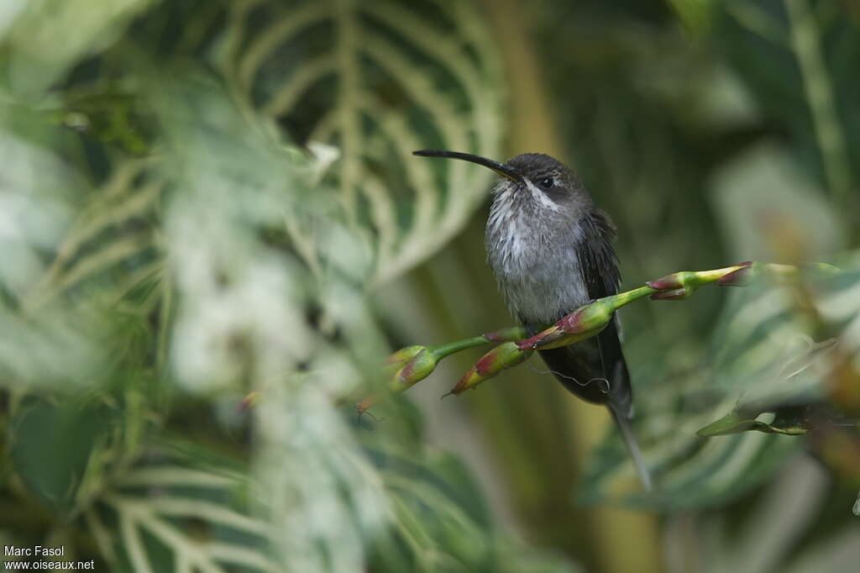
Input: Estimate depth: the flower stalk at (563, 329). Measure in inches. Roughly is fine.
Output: 15 in
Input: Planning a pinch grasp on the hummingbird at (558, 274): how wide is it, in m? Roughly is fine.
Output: 0.04 m
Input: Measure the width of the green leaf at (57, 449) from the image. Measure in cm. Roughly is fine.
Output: 3 cm
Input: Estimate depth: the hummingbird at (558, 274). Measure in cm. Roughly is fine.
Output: 46 cm
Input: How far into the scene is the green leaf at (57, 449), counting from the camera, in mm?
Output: 442 mm
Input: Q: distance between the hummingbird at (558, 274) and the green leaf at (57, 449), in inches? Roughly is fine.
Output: 6 in
